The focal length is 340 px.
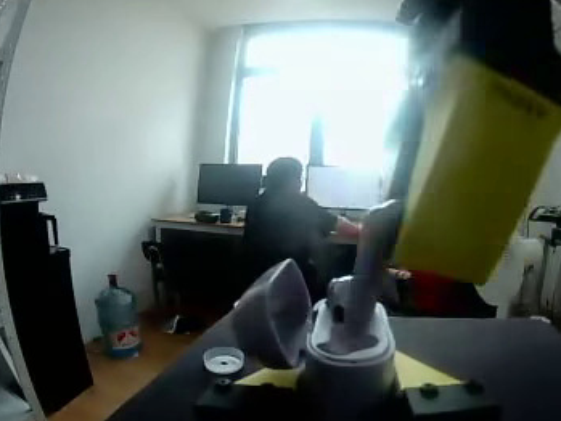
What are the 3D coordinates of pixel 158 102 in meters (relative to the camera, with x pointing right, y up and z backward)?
(-0.987, 0.843, -2.456)

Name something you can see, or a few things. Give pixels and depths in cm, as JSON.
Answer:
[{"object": "case", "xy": [348, 360], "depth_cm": 8.1}]

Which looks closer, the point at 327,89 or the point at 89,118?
the point at 89,118

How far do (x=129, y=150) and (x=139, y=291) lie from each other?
1.038 metres

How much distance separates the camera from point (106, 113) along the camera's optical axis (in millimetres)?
1976

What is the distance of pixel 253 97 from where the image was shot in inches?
116.59

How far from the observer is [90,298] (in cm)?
192.5

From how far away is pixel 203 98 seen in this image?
302.7cm

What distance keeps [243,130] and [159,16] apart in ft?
4.223

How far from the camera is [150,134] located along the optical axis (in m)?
2.426

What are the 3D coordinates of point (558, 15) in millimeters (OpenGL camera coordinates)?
(1982, 1559, -1580)

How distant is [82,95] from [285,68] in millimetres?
1763

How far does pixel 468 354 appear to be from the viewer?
1.468ft

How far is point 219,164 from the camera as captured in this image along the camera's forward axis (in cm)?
277.8

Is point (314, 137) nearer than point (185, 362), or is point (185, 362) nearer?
point (185, 362)

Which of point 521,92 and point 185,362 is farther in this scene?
point 185,362

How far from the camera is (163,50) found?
239.3 centimetres

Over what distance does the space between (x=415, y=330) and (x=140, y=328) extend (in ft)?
6.952
